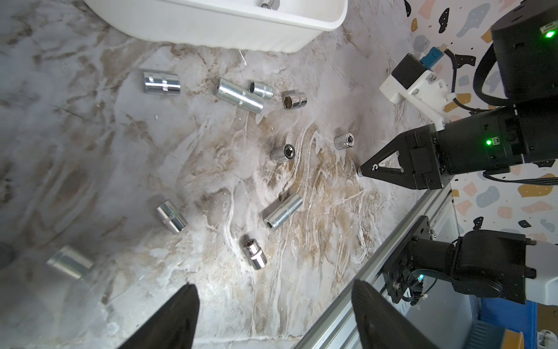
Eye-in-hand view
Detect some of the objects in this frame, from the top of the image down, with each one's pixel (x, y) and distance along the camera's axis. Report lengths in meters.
white plastic bin: [239, 24], 0.153 m
long silver socket: [158, 83], 0.152 m
long silver socket: [260, 89], 0.207 m
long silver socket: [227, 91], 0.184 m
long silver socket: [292, 99], 0.227 m
long silver socket: [346, 140], 0.275 m
long silver socket: [286, 153], 0.210 m
long silver socket: [285, 210], 0.214 m
long silver socket: [170, 215], 0.154 m
long silver socket: [256, 256], 0.192 m
long silver socket: [68, 260], 0.120 m

